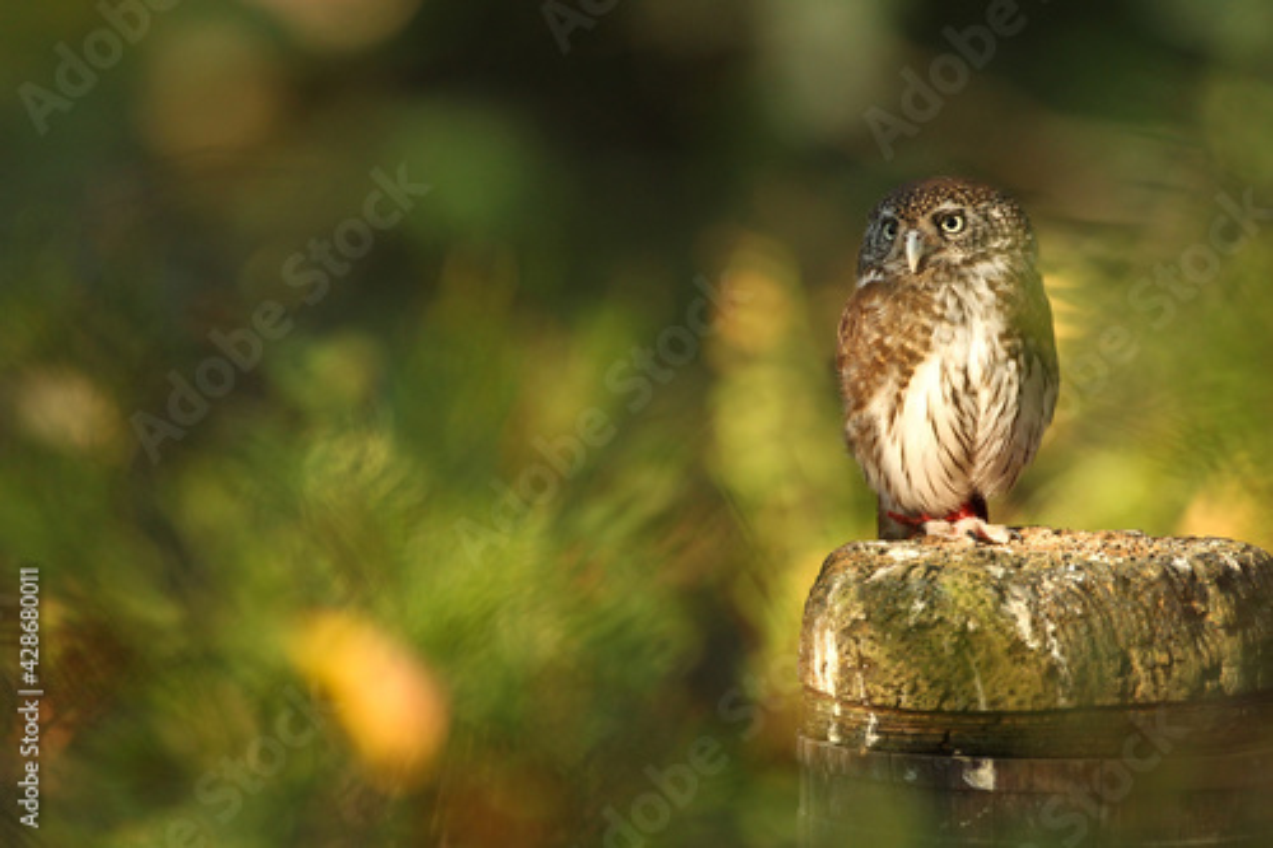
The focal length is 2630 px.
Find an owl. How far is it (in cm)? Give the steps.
Position in the image: (945, 357)
Edges: (940, 536), (953, 179)
Size in the image = sqrt((953 - 940)**2 + (536 - 179)**2) = 357 px
Actual size ~ 15.5 cm
Distance from the camera = focal length * actual size / size in the image = 2630 * 15.5 / 357 = 114.2 cm
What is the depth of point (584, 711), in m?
0.836
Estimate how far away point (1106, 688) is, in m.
0.756
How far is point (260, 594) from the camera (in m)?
0.851
